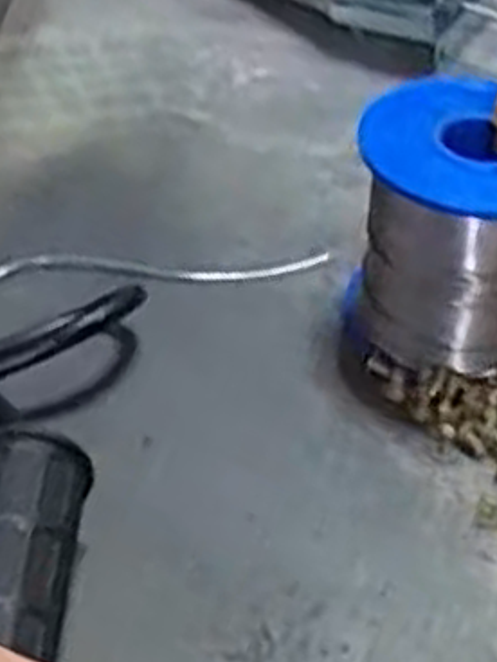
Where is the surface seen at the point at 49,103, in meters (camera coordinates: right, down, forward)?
(-0.070, -0.081, 0.472)

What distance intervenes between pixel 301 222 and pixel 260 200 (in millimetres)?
17

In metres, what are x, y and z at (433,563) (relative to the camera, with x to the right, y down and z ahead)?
(0.045, 0.057, 0.317)

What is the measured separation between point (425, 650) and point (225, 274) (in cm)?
14.2

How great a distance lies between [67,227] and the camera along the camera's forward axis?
1.328 feet

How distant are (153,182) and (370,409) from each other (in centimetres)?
12.1

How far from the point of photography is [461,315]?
0.35 metres

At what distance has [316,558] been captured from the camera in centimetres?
31.7

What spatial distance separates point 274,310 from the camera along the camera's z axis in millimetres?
388

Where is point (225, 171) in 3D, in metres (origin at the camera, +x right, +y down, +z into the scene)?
(-0.007, -0.054, 0.441)

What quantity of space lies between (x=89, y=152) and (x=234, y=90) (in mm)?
65

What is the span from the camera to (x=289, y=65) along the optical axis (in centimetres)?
49.4

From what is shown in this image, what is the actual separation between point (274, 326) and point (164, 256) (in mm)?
42

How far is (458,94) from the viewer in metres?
0.36

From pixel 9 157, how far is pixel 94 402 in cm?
12.4

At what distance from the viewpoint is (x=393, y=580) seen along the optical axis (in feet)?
1.03

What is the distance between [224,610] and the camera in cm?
30.1

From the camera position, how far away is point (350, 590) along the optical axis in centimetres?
30.9
